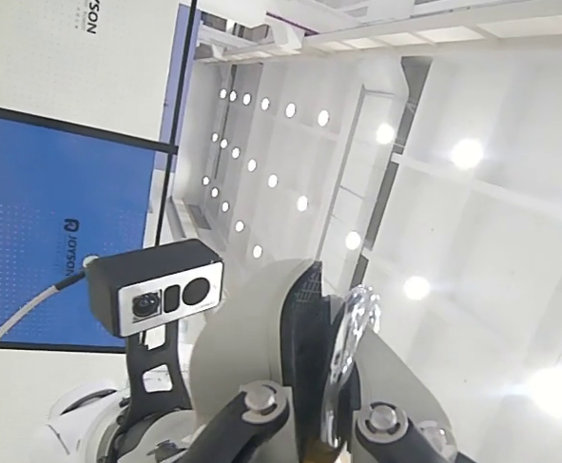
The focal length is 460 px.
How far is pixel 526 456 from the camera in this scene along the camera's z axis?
4640mm

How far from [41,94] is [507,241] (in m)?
4.884

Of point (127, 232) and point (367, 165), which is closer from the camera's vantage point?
point (127, 232)

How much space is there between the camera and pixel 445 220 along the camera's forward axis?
623.2cm

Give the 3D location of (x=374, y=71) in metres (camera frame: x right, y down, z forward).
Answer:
(1.552, -2.627, 7.853)

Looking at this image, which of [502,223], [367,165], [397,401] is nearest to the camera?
[397,401]

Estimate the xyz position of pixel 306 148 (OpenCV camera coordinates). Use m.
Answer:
(0.496, -1.527, 8.851)

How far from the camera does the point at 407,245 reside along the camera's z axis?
6.764m

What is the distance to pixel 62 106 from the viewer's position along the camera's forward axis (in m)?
2.770

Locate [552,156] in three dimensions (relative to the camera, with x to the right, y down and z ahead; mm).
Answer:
(3090, -885, 5033)

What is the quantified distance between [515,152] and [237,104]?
18.584 feet

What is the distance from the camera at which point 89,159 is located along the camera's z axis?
113.17 inches

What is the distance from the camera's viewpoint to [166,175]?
117.86 inches

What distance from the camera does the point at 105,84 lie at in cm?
277.0

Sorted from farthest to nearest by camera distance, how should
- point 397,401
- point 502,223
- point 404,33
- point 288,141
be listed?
point 288,141 → point 404,33 → point 502,223 → point 397,401

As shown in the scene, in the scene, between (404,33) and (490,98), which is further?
(404,33)

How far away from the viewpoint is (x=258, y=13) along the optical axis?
25.294 feet

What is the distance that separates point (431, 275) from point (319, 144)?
3.476 metres

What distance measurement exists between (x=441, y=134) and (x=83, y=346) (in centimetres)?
539.2

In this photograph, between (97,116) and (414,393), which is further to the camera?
(97,116)

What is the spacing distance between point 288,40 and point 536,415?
720.4cm

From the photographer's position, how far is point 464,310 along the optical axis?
5.695 m

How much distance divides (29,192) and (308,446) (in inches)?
123.61
